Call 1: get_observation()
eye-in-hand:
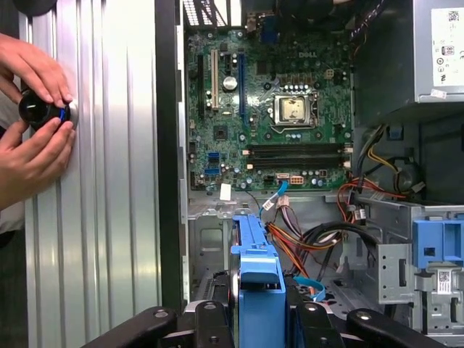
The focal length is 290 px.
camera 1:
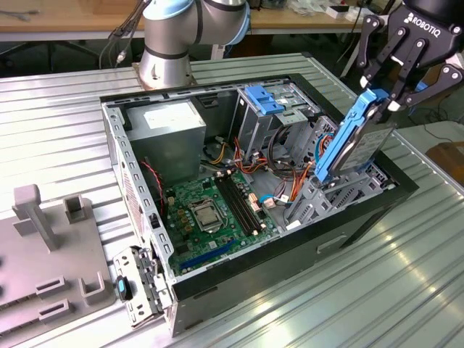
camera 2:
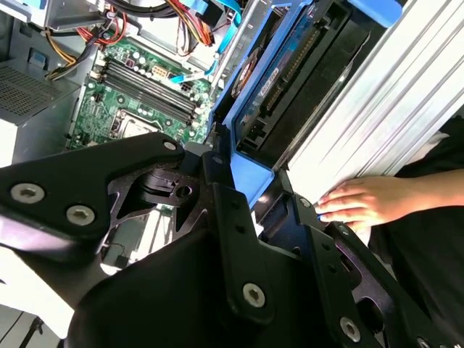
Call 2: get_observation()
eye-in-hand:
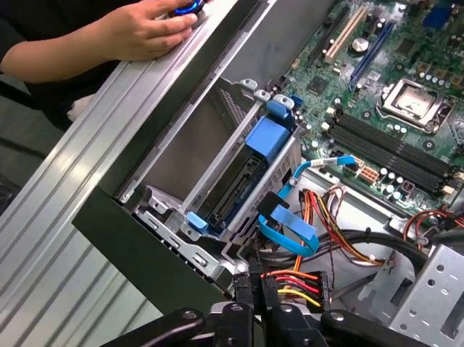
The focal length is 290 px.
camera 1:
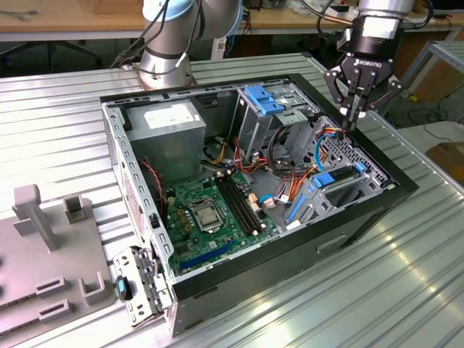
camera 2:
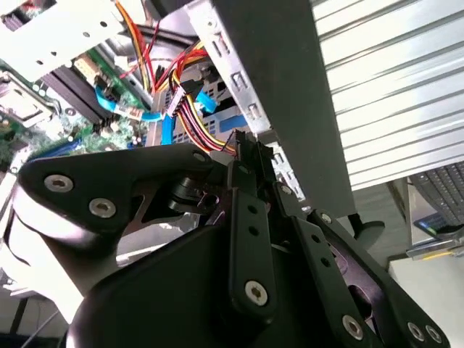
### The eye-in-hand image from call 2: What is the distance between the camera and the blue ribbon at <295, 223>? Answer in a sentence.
The depth at the blue ribbon at <295, 223> is 160 millimeters.

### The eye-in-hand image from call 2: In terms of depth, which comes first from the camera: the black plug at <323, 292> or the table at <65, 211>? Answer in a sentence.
Of the black plug at <323, 292> and the table at <65, 211>, nearest the camera position is the black plug.

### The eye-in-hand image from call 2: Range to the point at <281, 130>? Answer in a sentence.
As far as I can tell, the point at <281, 130> is 218 millimeters from the camera.

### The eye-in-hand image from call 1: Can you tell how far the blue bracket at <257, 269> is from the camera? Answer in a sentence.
The blue bracket at <257, 269> appears at a camera distance of 131 millimeters.

